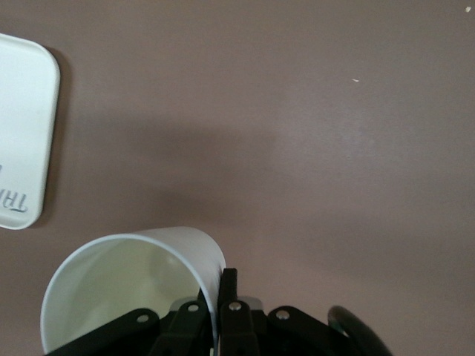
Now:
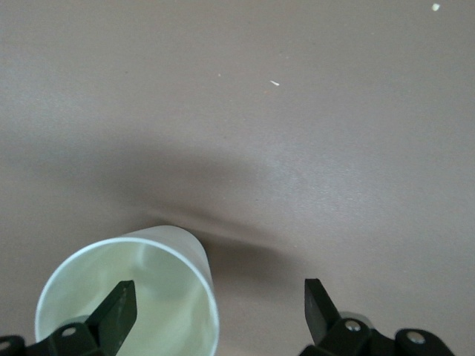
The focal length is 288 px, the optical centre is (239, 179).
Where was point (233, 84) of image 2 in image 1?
[330, 86]
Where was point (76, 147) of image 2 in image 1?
[235, 139]
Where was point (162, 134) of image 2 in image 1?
[287, 124]
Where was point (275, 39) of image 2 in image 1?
[355, 52]
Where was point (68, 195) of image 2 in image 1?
[233, 169]
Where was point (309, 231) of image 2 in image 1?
[385, 174]
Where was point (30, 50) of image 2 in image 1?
[198, 82]
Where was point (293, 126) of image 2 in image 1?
[371, 109]
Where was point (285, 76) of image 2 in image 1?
[363, 76]
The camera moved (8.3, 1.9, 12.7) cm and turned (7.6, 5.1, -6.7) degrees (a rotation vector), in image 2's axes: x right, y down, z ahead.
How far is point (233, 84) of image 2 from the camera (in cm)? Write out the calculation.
Same point in image 1: (330, 86)
Lens distortion: small
With the camera's turn undone = (330, 86) rotated by (-7.6, -5.1, 6.7) degrees = (308, 137)
Parallax in x = 308 - 233 = 75 px
Pixels from centre = 308 - 239 = 69 px
Depth = (focal length · move right - pixels from centre · move ahead) / parallax = (288 · 8.3 - 69 · 12.7) / 75 = (2390.4 - 876.3) / 75 = 1514.1 / 75 = 20.2 cm
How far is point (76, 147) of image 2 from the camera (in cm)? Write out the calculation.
Same point in image 1: (235, 139)
Lens distortion: small
With the camera's turn undone = (235, 139) rotated by (-7.6, -5.1, 6.7) degrees = (212, 176)
Parallax in x = 212 - 76 = 136 px
Pixels from centre = 212 - 239 = -27 px
Depth = (focal length · move right - pixels from centre · move ahead) / parallax = (288 · 8.3 - (-27) · 12.7) / 136 = (2390.4 - (-342.9)) / 136 = 2733.3 / 136 = 20.1 cm
